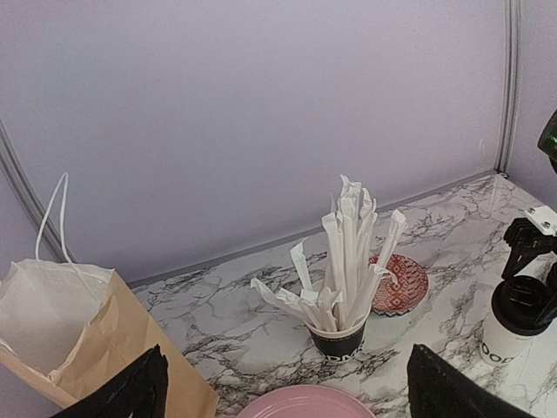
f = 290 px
Relative to the camera, the surface at (66,239) is deeper than the surface at (77,313) by 23.7 cm.
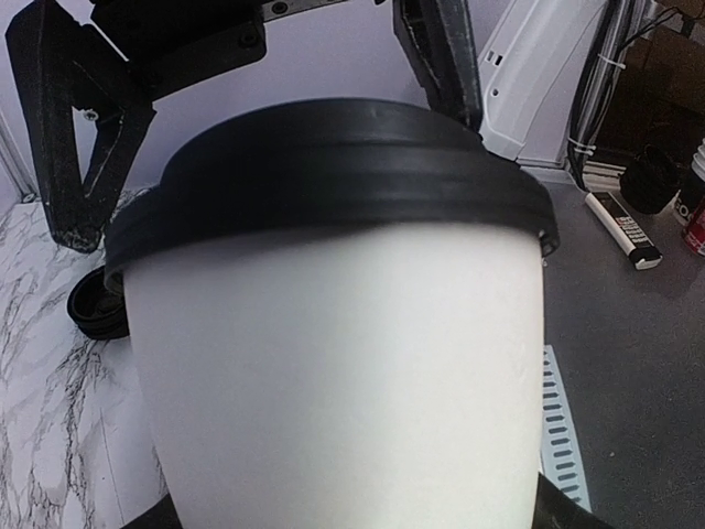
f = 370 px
Relative to the camera, the surface at (662,389) is deeper than the surface at (94,471) by 5.4 cm.
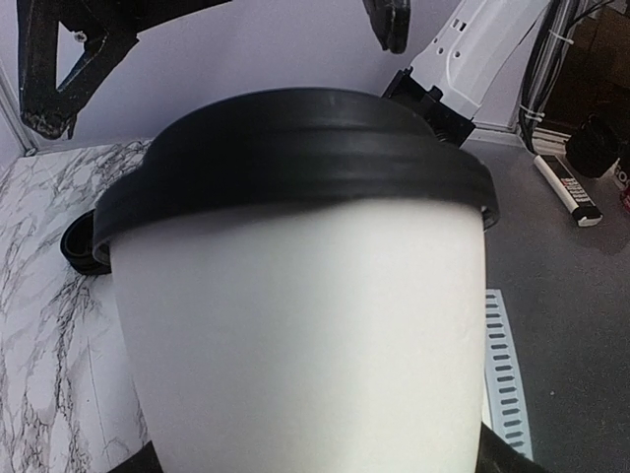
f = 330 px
Relative to the camera, the surface at (565,323) is deeper than the surface at (572,437) by 7.4 cm.
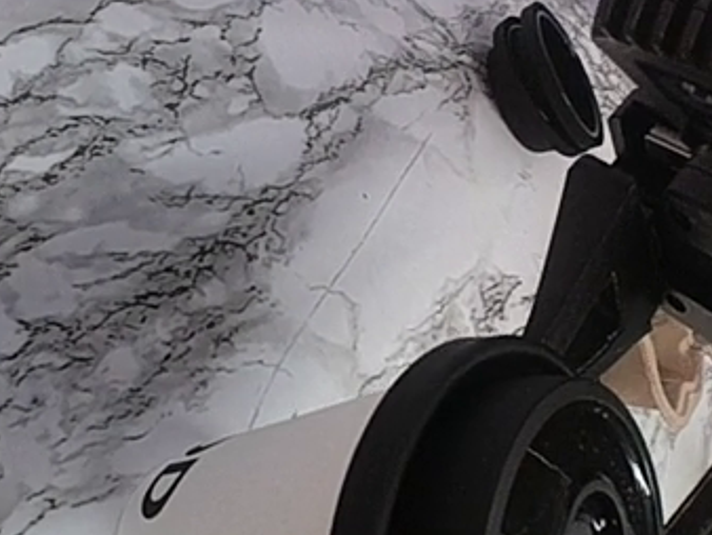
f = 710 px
Relative to the camera, the surface at (704,415) is deeper than the surface at (607,310) by 32.7 cm.
